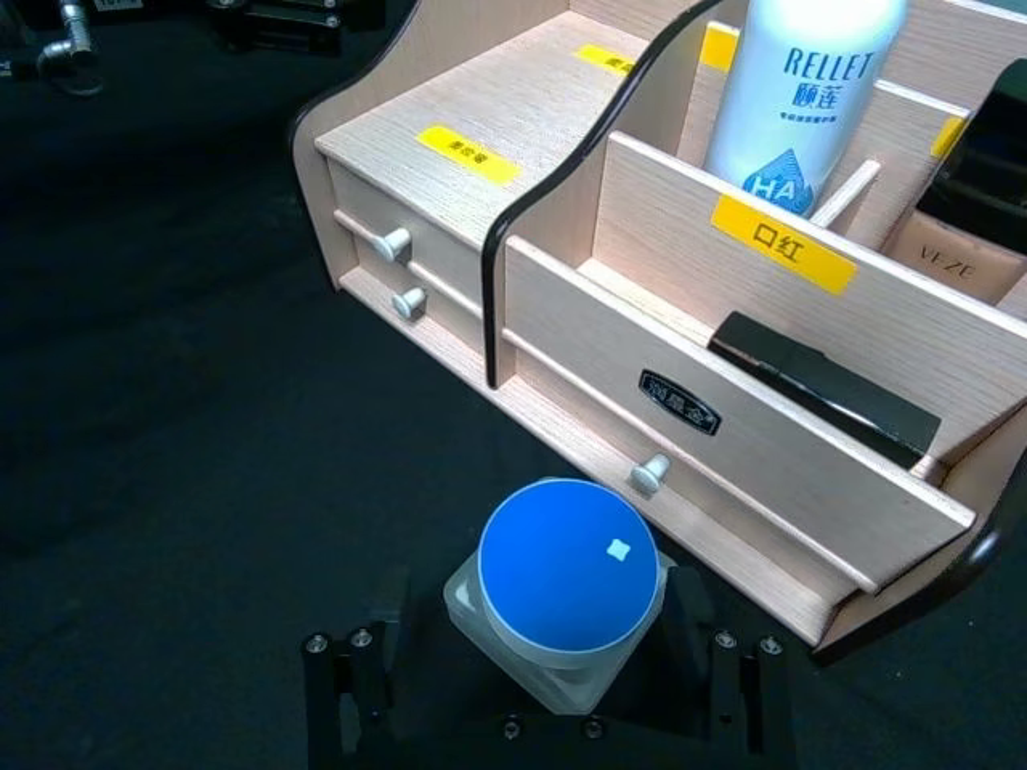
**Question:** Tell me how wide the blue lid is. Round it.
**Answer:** 0.05 metres.

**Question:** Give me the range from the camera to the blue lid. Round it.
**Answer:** 0.19 metres.

